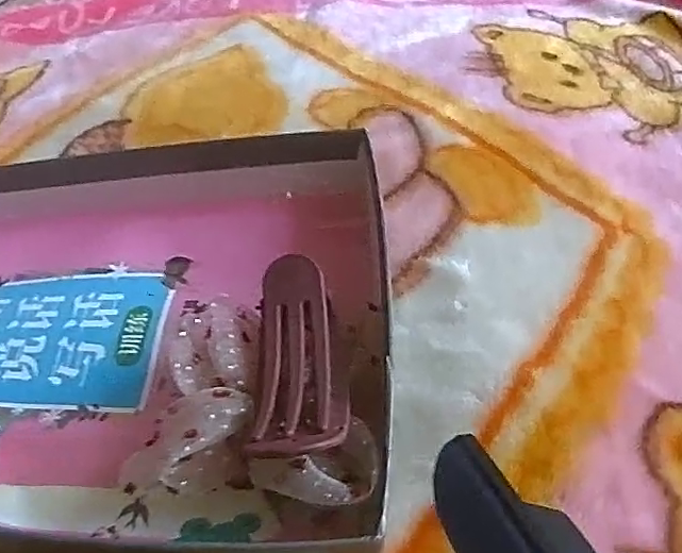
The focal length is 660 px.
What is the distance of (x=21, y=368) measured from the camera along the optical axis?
0.901ft

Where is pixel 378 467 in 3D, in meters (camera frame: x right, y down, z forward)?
(0.013, 0.057, 0.192)

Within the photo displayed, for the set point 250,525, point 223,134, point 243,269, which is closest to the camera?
point 250,525

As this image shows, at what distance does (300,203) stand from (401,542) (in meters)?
0.20

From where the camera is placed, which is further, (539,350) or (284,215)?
(284,215)

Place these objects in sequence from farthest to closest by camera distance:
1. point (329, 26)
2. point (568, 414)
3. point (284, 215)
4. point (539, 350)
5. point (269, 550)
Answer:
point (329, 26), point (284, 215), point (539, 350), point (568, 414), point (269, 550)

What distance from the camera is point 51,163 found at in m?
0.35

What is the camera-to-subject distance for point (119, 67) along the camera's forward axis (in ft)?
1.70

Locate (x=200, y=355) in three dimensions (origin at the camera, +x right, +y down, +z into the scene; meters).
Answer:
(-0.052, 0.030, 0.238)

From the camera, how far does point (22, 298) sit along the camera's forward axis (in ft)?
1.01

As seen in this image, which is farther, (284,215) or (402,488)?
(284,215)

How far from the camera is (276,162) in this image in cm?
34.9

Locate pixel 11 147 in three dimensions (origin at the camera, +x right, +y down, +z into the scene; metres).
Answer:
(-0.241, -0.098, 0.435)

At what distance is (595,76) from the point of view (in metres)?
0.44

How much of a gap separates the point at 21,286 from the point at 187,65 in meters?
0.26

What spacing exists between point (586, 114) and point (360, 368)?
0.27m

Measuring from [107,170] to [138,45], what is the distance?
0.840ft

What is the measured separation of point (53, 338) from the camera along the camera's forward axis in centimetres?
28.5

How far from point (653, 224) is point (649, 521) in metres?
0.17

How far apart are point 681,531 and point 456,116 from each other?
28.4cm

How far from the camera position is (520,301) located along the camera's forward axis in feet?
0.94

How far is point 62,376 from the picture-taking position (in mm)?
270

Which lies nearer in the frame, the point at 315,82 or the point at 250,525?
the point at 250,525
